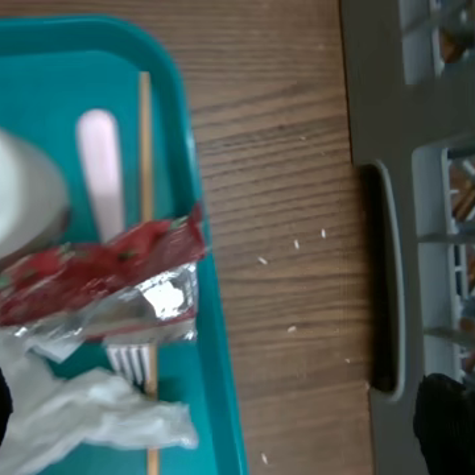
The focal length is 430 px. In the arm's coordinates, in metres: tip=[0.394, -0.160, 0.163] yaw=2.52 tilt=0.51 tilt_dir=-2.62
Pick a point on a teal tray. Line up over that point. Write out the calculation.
Teal tray: pixel (20, 71)
Spot straight below the gripper: (151, 300)
Error right in the image ≈ -0.073 m
Error up in the image ≈ 0.127 m
Image right, in the arm's axes = (cos(yaw), sin(yaw)) = (cos(2.52), sin(2.52)) = (-0.813, 0.582)
Image up, in the arm's axes = (-sin(yaw), cos(yaw)) = (-0.582, -0.813)
Move = error right · image right + error up · image up = -0.073 · (-0.813, 0.582) + 0.127 · (-0.582, -0.813) = (-0.015, -0.146) m
Goal = tip + move = (0.394, -0.160) + (-0.015, -0.146) = (0.379, -0.306) m
Distance to move = √((-0.015)² + (-0.146)²) = 0.147 m
Lined up before the move (within 0.02 m)? 0.147 ≥ 0.02, so no
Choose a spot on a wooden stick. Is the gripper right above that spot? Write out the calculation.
Wooden stick: pixel (147, 156)
Spot straight below the gripper: (151, 300)
Error right in the image ≈ -0.003 m
Error up in the image ≈ 0.083 m
Image right, in the arm's axes = (cos(yaw), sin(yaw)) = (cos(2.52), sin(2.52)) = (-0.813, 0.582)
Image up, in the arm's axes = (-sin(yaw), cos(yaw)) = (-0.582, -0.813)
Move = error right · image right + error up · image up = -0.003 · (-0.813, 0.582) + 0.083 · (-0.582, -0.813) = (-0.046, -0.069) m
Goal = tip + move = (0.394, -0.160) + (-0.046, -0.069) = (0.348, -0.229) m
Distance to move = √((-0.046)² + (-0.069)²) = 0.083 m
Lined up (within 0.02 m)? 0.083 ≥ 0.02, so no
